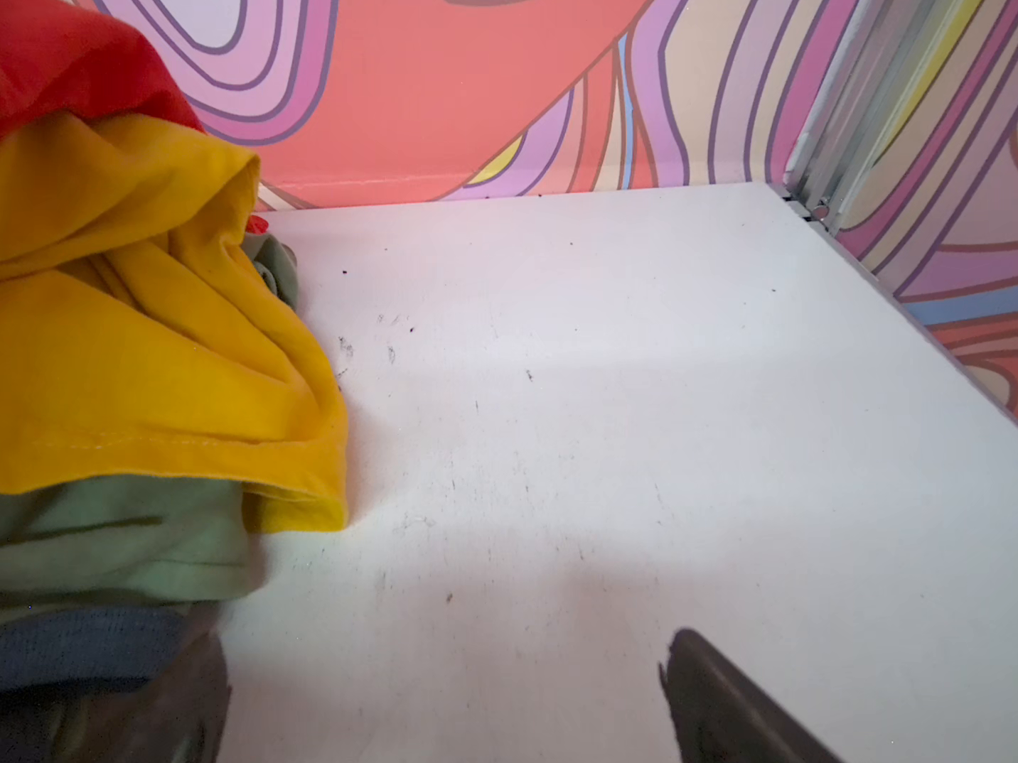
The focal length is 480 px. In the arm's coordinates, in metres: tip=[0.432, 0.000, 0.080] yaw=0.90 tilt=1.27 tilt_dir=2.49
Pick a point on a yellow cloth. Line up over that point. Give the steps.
Yellow cloth: pixel (37, 328)
Where the gripper would land: (449, 741)
Error right in the picture ≈ -0.107 m
Error up in the picture ≈ 0.071 m
Picture right, in the arm's axes = (cos(yaw), sin(yaw)) = (cos(0.90), sin(0.90)) = (0.622, 0.783)
Picture up, in the arm's axes = (-sin(yaw), cos(yaw)) = (-0.783, 0.622)
Move = error right · picture right + error up · picture up = -0.107 · (0.622, 0.783) + 0.071 · (-0.783, 0.622) = (-0.122, -0.040) m
Target = tip + move = (0.432, 0.000) + (-0.122, -0.040) = (0.310, -0.040) m
Distance to move = √((-0.122)² + (-0.040)²) = 0.128 m
Lined up already (within 0.02 m)? 0.128 ≥ 0.02, so no
